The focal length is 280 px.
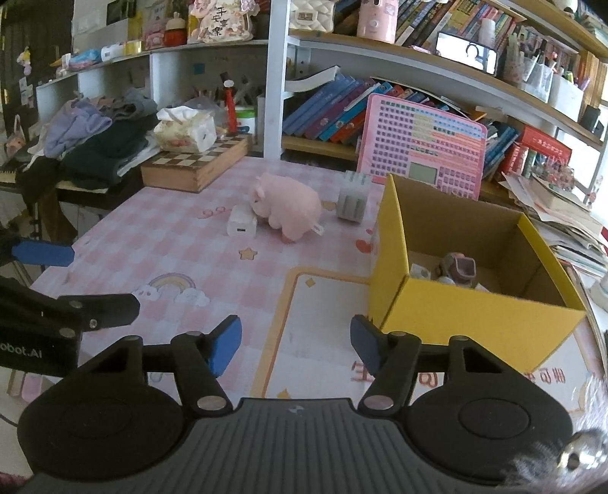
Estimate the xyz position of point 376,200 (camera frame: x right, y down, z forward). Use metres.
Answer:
(0.170, -0.108, 0.560)

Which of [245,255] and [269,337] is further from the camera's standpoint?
[245,255]

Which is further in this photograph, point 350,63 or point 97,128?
point 350,63

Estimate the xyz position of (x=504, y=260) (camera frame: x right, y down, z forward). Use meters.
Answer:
(0.345, 0.013, 0.373)

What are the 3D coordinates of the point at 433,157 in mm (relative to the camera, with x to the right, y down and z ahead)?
(331, -226, 591)

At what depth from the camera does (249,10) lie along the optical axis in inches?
18.91

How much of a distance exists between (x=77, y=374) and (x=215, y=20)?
0.74 metres

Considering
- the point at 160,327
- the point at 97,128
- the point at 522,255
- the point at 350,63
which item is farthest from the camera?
the point at 350,63

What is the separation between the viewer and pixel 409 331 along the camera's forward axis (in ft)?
0.78

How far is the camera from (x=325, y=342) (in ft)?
0.95

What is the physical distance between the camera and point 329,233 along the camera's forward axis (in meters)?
0.45

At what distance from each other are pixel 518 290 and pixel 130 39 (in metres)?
1.38

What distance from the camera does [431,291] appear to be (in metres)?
0.20

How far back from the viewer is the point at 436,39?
0.46m

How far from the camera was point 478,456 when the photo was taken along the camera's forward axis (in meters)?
0.03

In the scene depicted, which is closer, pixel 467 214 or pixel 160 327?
pixel 160 327

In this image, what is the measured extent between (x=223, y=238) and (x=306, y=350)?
0.718 feet

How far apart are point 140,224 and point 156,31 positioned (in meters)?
0.66

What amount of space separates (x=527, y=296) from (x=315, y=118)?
0.63 m

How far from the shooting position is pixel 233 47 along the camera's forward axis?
2.527 ft

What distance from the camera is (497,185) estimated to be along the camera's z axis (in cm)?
64.2

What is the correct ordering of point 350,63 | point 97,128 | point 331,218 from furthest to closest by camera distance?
point 350,63, point 97,128, point 331,218

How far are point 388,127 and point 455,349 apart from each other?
63.5 cm
